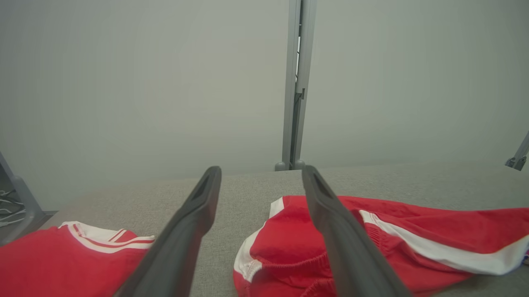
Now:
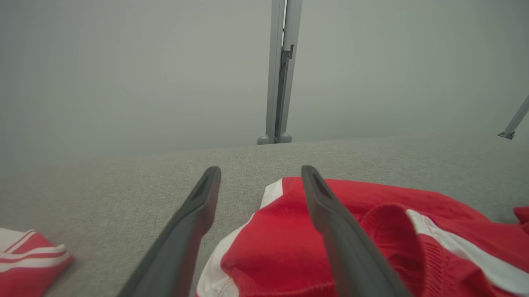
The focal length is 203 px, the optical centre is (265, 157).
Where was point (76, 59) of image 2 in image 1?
[135, 103]
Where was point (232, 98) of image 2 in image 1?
[254, 131]
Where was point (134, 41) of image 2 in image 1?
[180, 89]
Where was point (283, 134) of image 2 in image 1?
[298, 161]
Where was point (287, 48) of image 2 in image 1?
[300, 91]
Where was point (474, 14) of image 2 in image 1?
[466, 54]
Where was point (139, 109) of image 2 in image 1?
[179, 141]
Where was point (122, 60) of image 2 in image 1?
[169, 103]
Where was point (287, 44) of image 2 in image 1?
[299, 87]
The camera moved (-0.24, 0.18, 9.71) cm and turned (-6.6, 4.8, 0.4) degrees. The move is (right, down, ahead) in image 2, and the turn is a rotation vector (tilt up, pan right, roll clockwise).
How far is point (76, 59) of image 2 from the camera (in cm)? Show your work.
In image 1: (135, 103)
Lens distortion: too large to triangulate
Depth by eye ≈ 45.5 cm
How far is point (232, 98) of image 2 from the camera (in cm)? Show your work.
In image 1: (254, 131)
Lens distortion: small
With the camera's turn undone = (254, 131) rotated by (6.6, -4.8, -0.4) degrees = (236, 107)
Shift in y = 107 - 98 = 9 px, too small to triangulate
Depth by eye ≈ 58.0 cm
